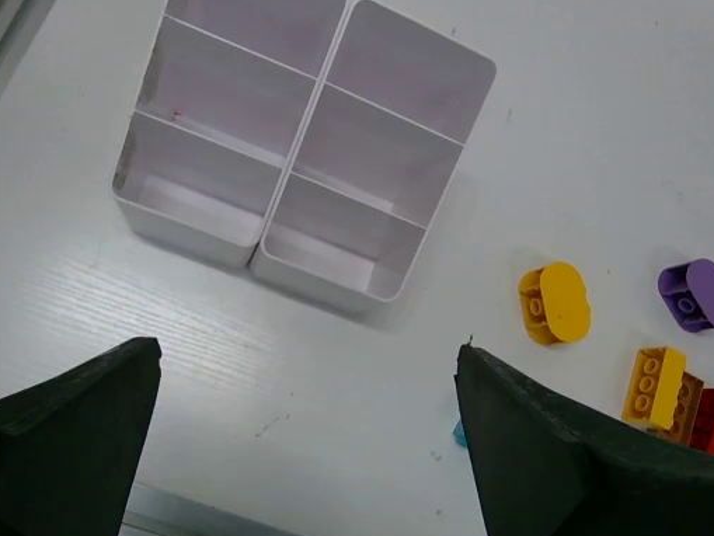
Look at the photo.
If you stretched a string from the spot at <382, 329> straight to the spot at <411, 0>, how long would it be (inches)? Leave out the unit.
11.4
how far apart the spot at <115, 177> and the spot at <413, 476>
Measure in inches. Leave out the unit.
11.4
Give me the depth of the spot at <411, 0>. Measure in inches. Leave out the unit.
19.4
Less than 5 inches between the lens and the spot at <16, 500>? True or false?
True.
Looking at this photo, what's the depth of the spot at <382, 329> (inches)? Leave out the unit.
16.5
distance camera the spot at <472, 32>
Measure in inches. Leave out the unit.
19.8
